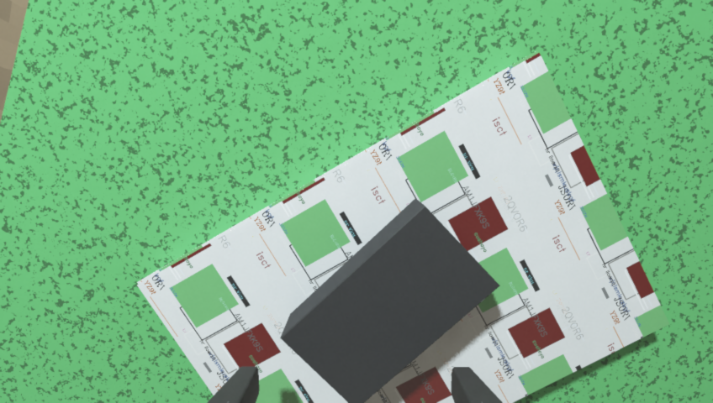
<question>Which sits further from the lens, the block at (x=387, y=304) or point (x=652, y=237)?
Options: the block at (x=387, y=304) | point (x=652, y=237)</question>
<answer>point (x=652, y=237)</answer>
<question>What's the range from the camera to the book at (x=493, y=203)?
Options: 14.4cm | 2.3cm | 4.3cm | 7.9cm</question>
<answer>14.4cm</answer>
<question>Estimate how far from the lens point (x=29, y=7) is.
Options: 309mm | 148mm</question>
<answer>148mm</answer>
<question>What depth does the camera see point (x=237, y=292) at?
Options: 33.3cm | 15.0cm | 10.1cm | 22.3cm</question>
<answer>15.0cm</answer>
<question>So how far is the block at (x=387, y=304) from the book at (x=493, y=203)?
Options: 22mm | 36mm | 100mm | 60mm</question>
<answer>60mm</answer>
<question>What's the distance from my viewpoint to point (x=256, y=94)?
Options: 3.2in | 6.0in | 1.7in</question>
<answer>6.0in</answer>
